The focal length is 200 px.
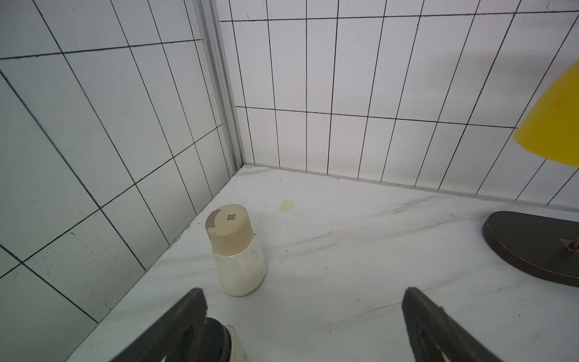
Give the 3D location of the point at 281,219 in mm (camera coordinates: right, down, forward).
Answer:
(-32, 66, 376)

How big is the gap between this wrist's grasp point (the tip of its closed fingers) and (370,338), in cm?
19.9

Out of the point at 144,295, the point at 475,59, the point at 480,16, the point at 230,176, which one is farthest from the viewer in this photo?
the point at 230,176

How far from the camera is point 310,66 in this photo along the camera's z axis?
40.0 centimetres

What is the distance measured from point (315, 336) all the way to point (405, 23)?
44.8 centimetres

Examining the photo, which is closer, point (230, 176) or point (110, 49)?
point (110, 49)

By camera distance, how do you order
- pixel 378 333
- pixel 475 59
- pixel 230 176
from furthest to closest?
pixel 230 176, pixel 475 59, pixel 378 333

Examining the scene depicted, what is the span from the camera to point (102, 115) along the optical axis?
28.4cm

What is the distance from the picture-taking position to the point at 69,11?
0.240m

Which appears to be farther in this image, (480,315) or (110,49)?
(110,49)

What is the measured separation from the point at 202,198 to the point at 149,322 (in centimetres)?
27.7

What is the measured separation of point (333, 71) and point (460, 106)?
24.1 centimetres

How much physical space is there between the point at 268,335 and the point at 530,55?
0.534 meters

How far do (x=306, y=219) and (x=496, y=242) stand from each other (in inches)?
11.69

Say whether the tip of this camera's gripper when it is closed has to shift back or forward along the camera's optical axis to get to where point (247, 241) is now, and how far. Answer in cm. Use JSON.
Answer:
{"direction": "forward", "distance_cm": 14.4}

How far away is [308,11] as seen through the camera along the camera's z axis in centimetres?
35.4

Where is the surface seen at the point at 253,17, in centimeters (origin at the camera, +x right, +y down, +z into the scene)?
(-8.5, -28.7, 37.8)

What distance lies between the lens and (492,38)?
12.38 inches

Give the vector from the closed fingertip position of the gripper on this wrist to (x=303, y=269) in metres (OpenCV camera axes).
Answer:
(0.007, 0.070, 0.205)

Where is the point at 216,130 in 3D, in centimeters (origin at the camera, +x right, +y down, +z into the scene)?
(-20.7, -12.0, 51.1)

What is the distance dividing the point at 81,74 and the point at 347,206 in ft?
1.430

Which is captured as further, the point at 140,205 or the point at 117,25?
the point at 140,205

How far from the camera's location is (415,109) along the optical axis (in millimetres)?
394

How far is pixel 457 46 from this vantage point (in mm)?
330

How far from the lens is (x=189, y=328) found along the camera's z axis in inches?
3.26

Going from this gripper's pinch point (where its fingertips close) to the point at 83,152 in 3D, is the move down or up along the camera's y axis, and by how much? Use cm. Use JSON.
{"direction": "up", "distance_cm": 8.7}

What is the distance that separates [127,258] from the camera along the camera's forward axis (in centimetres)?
33.9
